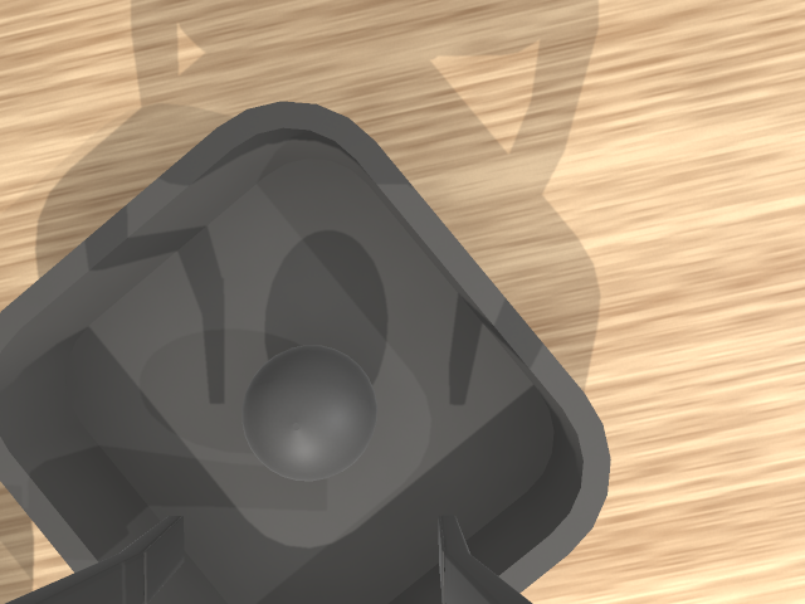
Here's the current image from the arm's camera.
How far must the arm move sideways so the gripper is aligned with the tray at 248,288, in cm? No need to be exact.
left 3

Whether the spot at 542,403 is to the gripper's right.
yes

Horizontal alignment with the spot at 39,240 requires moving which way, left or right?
left

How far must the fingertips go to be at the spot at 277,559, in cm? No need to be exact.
4

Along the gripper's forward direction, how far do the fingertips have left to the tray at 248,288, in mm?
34

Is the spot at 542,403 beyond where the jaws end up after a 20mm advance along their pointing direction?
yes

